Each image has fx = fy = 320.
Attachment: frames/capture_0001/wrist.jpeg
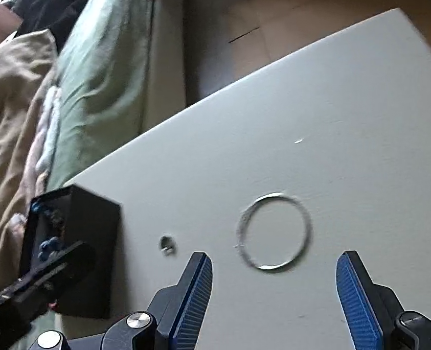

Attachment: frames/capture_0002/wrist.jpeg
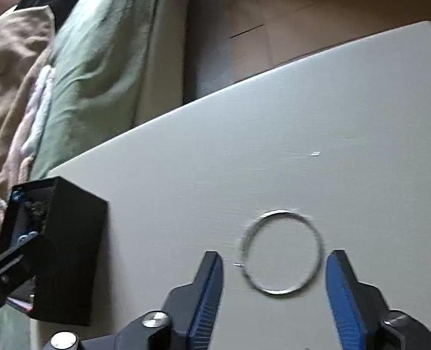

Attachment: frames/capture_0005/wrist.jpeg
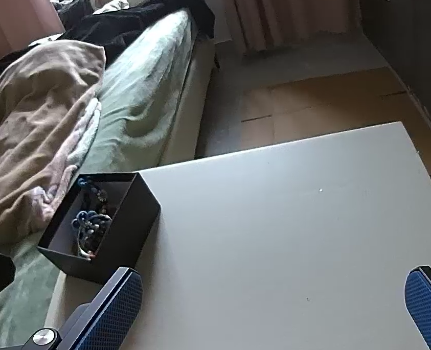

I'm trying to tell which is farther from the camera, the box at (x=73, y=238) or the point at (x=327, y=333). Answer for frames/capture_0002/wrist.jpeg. the box at (x=73, y=238)
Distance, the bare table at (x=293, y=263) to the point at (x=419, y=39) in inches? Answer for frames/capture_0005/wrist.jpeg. approx. 38.3 inches
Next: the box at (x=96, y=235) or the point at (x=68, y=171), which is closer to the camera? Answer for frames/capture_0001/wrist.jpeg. the box at (x=96, y=235)
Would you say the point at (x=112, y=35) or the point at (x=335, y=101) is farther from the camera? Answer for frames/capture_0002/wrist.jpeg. the point at (x=112, y=35)
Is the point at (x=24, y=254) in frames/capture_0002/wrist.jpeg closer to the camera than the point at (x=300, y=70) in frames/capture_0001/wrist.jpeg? yes
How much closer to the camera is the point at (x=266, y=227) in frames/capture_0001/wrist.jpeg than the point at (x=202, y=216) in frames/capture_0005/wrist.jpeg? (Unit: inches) 5.5 inches
